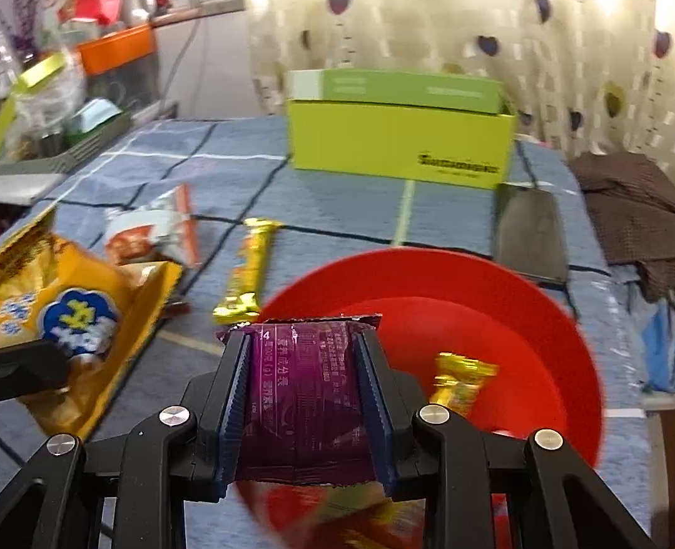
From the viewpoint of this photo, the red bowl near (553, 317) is twenty-two centimetres away.
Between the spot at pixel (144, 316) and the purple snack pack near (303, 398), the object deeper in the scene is the spot at pixel (144, 316).
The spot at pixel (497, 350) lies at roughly twenty-six centimetres from the camera.
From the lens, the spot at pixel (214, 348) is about twenty-eight centimetres away.
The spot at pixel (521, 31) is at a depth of fifty-two centimetres.
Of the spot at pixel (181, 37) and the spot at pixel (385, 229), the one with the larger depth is the spot at pixel (181, 37).
